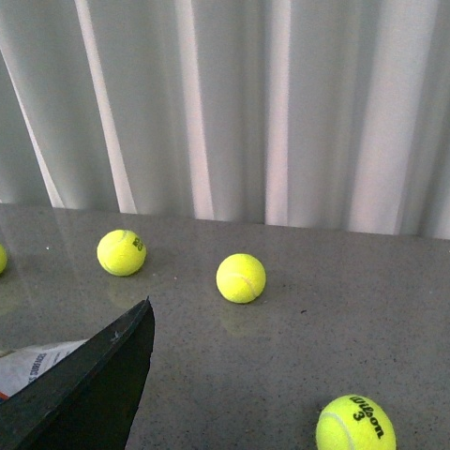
> How much reach is still needed along the approach axis to get level with the tennis ball at [352, 422], in mm?
About 109 millimetres.
> Need to align with the tennis ball at [352, 422]: what's my horizontal and vertical correction, in mm?
57 millimetres right / 220 millimetres down.
